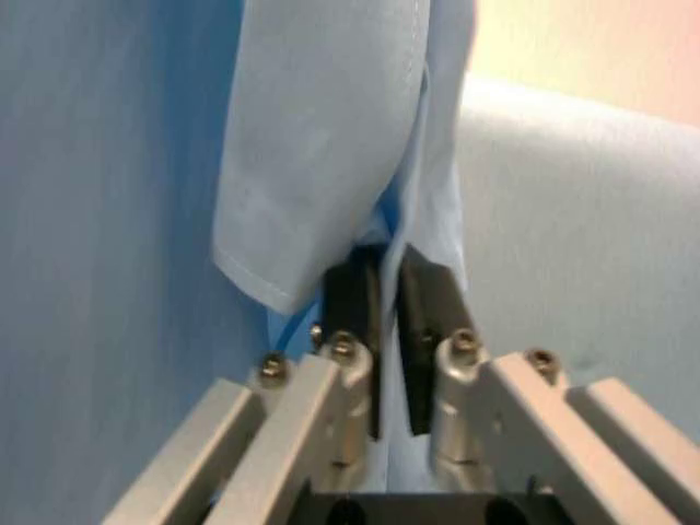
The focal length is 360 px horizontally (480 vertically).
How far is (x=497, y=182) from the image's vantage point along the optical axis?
453 mm

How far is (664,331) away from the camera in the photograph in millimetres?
432

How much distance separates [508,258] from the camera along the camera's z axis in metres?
0.470

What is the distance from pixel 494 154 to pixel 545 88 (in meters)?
0.142

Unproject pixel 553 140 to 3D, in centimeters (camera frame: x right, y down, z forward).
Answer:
(25.3, -11.1, 42.8)

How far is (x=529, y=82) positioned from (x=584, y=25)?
7.9 centimetres

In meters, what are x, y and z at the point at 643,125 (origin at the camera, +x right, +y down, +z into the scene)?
(0.361, -0.125, 0.426)

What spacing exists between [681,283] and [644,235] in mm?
61

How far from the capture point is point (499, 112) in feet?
1.461

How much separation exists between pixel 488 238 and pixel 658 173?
0.191m

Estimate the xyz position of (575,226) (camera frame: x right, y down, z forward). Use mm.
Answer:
(284, -33, 435)

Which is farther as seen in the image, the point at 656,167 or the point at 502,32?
the point at 502,32

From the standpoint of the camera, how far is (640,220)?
0.413 metres

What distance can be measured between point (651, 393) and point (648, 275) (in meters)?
0.124

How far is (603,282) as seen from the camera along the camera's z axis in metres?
0.440

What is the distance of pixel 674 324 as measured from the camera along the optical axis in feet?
1.399

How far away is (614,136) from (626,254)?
4.25 inches

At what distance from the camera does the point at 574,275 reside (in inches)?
17.66

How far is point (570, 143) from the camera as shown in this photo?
0.425 m
